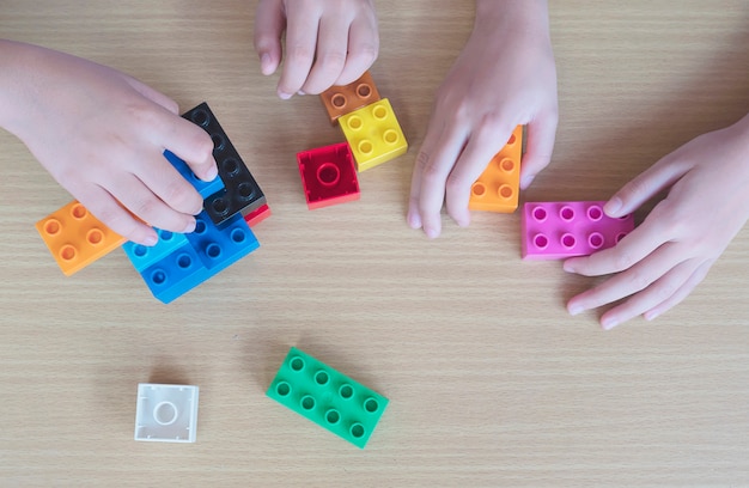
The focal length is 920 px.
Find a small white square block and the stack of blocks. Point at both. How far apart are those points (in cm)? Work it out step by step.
Small white square block: at (166, 413), depth ≈ 50.9 cm
Stack of blocks: at (170, 246), depth ≈ 51.6 cm
Difference across the image ≈ 9.2 cm
Depth difference = 51.6 - 50.9 = 0.7 cm
Distance = sqrt(difference across the image^2 + depth difference^2) = sqrt(9.2^2 + 0.7^2) = 9.2 cm
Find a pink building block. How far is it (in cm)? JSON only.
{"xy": [570, 230], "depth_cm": 53.7}
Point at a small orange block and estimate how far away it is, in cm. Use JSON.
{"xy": [77, 237], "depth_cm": 50.9}
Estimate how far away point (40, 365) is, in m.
0.515
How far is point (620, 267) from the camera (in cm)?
52.6
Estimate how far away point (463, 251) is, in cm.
53.9
